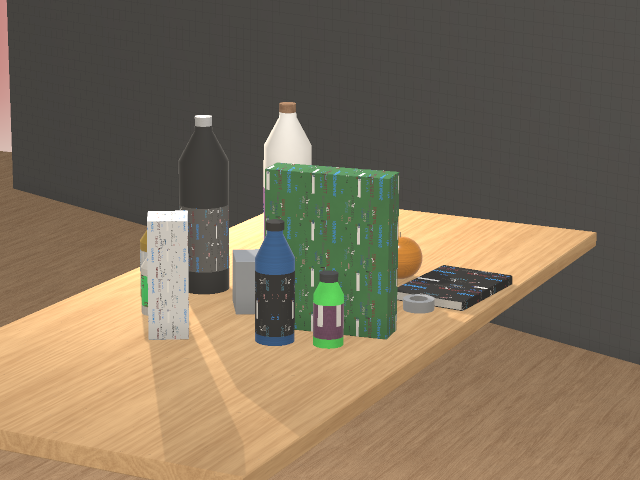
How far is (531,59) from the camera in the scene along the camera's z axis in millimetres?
5786

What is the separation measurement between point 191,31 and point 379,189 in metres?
4.25

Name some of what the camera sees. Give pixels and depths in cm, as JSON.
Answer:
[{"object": "bottle", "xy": [206, 209], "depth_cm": 312.4}]

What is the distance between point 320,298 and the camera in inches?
111.94

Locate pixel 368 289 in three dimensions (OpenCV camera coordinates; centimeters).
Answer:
(7.9, 8.0, 289.9)

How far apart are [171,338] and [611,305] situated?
305.0 cm

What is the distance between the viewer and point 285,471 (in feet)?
15.62

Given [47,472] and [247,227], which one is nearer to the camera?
[247,227]

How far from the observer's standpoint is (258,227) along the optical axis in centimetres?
364.7

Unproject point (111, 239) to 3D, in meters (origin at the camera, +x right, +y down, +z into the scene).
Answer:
(-0.838, -0.002, 7.191)

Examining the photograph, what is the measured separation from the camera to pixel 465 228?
365.2 centimetres

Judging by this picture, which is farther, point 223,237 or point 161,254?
point 223,237

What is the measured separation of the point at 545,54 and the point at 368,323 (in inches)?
117.78

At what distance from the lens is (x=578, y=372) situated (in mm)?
5592

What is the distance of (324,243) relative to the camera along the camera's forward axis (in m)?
2.90

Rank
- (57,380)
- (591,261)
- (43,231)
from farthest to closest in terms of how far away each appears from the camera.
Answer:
1. (43,231)
2. (591,261)
3. (57,380)

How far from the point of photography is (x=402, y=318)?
3.03 meters

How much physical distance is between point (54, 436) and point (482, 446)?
263.8cm
